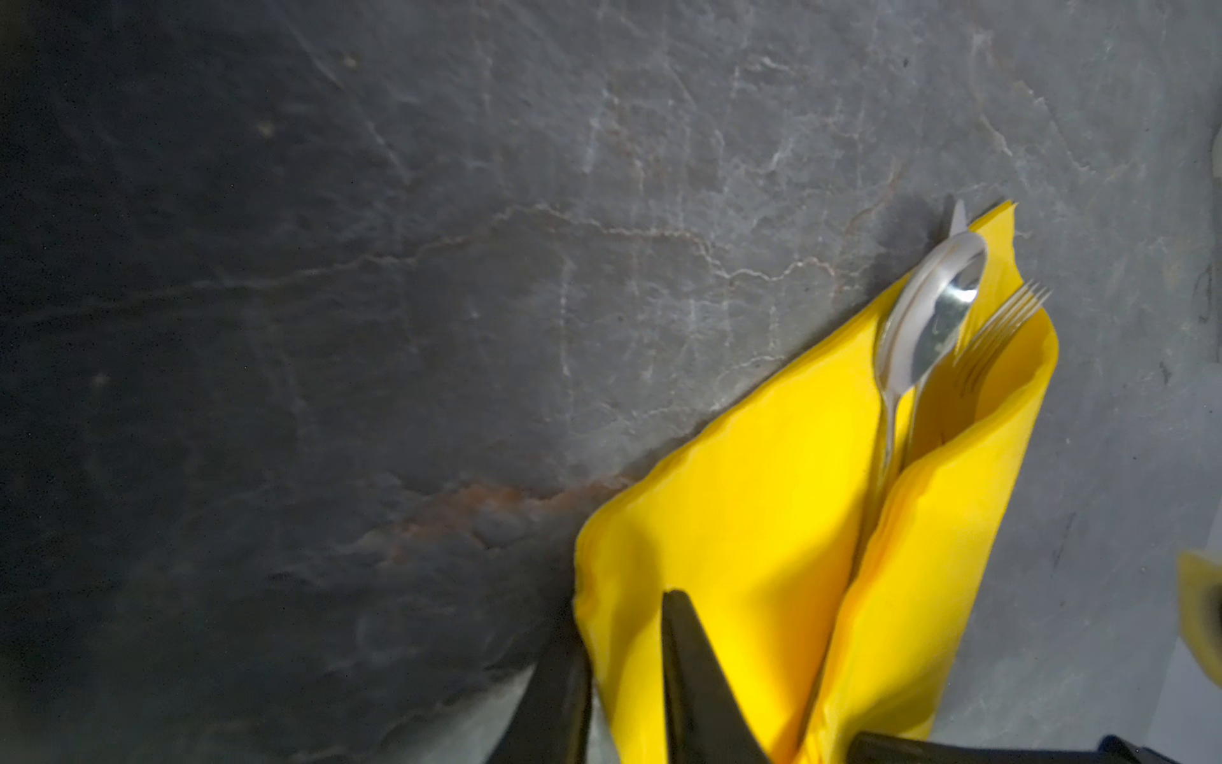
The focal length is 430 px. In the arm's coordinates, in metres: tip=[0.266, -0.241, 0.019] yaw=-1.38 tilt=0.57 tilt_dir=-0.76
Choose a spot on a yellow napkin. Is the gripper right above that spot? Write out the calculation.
Yellow napkin: pixel (736, 526)
Spot straight below the gripper: (614, 624)
Gap right in the image ≈ 0.036 m
Gap up in the image ≈ 0.012 m
Image right, in the arm's axes = (cos(yaw), sin(yaw)) = (cos(-1.38), sin(-1.38)) = (0.190, -0.982)
Image up, in the arm's axes = (-sin(yaw), cos(yaw)) = (0.982, 0.190)
Move = gap right × image right + gap up × image up = 0.036 × (0.190, -0.982) + 0.012 × (0.982, 0.190) = (0.019, -0.033) m
New position = tip + move = (0.266, -0.241) + (0.019, -0.033) = (0.285, -0.274) m
Distance to move = √(0.019² + (-0.033)²) = 0.038 m
Lined up (within 0.02 m)? 0.038 ≥ 0.02, so no
